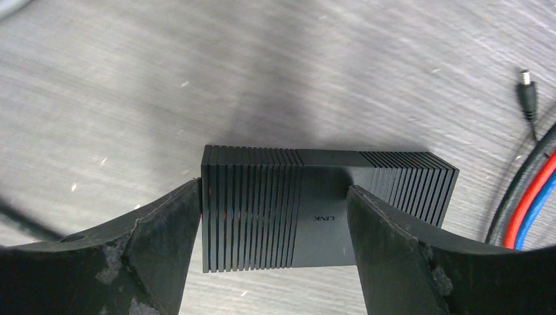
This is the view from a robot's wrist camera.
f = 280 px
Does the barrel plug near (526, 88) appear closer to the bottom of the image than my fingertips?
no
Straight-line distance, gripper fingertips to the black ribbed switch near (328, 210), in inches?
1.2 inches
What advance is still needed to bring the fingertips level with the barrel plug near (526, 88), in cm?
6.0 centimetres
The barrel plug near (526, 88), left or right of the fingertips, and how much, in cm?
right: 15.4 centimetres
